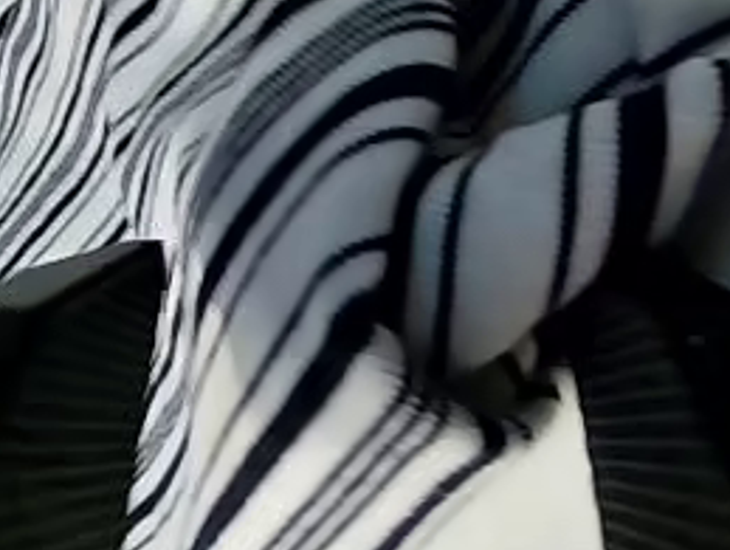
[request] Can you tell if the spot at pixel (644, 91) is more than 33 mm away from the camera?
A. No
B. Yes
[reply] B.
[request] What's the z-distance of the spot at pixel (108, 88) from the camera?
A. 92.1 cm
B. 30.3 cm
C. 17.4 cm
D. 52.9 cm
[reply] C.
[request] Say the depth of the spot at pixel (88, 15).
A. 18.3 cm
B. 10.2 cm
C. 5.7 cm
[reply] A.
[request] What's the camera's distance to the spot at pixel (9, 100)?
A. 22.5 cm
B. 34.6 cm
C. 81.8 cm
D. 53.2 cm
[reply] A.
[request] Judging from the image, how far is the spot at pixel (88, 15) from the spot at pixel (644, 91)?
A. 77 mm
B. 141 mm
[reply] B.
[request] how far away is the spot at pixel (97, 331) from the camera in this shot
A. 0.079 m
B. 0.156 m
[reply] A.
